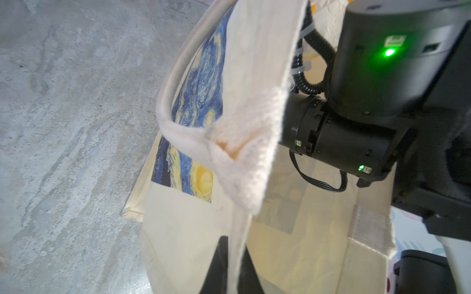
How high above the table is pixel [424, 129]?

0.298 metres

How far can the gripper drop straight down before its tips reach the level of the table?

0.234 metres

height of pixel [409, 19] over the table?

0.306 metres

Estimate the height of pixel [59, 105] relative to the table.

0.000 metres

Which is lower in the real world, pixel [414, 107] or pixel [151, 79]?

pixel [151, 79]

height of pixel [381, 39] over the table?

0.296 metres

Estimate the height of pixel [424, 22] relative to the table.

0.309 metres

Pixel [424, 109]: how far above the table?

0.301 metres

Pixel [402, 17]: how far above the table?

0.304 metres

